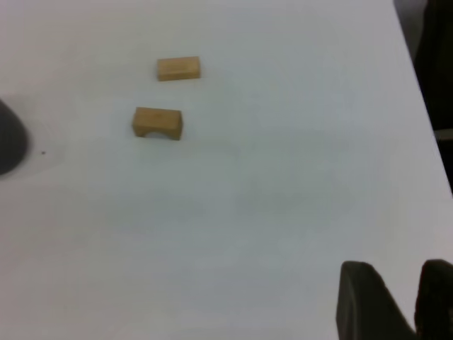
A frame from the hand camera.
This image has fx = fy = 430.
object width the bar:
33 millimetres
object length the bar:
61 millimetres
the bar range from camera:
619 millimetres
